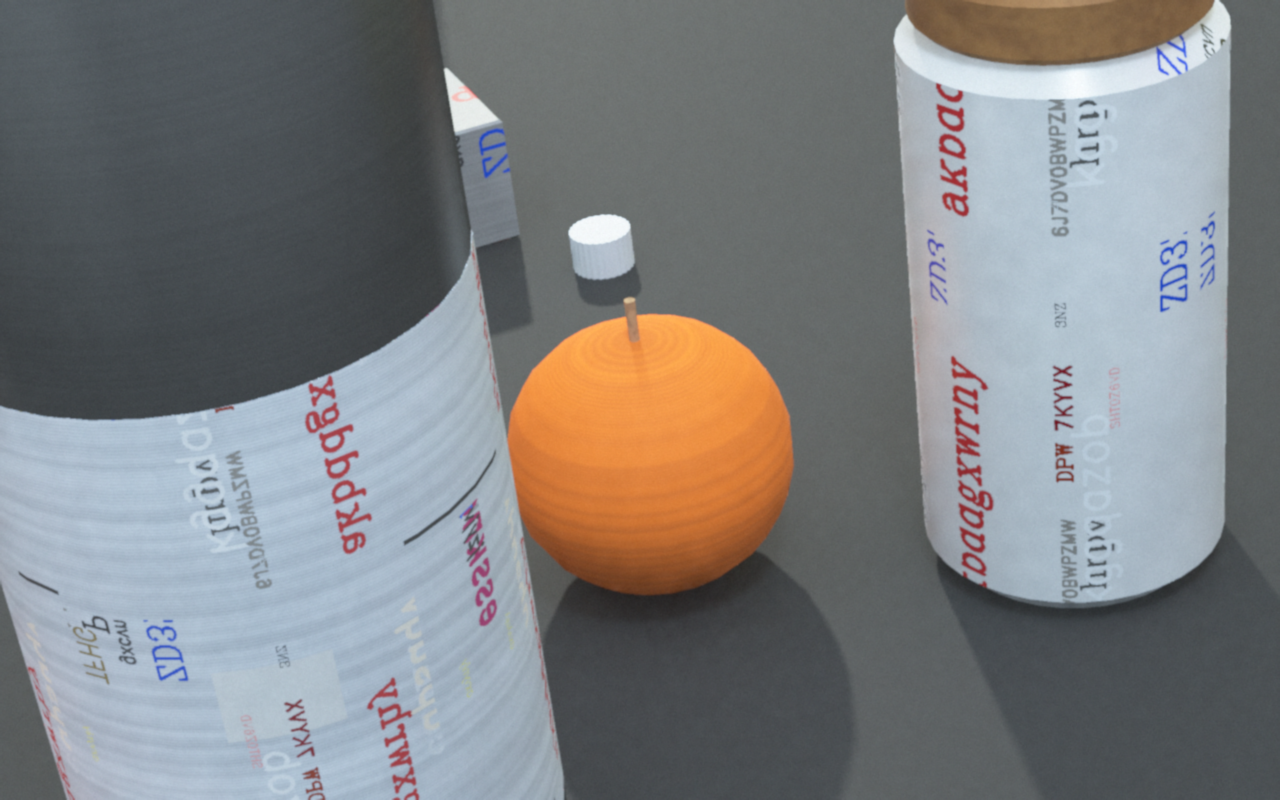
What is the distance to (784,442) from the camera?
55.4cm

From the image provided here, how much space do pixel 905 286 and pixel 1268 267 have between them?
0.324ft

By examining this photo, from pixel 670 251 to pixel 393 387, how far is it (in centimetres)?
35.0

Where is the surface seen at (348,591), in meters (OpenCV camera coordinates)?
(-0.045, 0.030, 0.381)

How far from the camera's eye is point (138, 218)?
34.1cm

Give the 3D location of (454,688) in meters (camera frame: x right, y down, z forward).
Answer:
(-0.030, 0.047, 0.403)

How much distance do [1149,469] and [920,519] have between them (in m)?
0.075

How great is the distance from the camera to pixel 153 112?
33.4 cm

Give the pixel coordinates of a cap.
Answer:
(601, 247)

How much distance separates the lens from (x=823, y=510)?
593 millimetres

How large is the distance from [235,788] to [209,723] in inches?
0.53

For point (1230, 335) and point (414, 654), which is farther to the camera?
point (1230, 335)

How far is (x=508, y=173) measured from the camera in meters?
0.724

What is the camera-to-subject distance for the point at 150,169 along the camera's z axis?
13.30 inches

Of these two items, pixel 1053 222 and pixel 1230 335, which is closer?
pixel 1053 222

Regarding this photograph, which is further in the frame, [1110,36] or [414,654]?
[1110,36]

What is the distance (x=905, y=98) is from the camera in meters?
0.506

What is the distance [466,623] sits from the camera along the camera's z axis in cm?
40.1
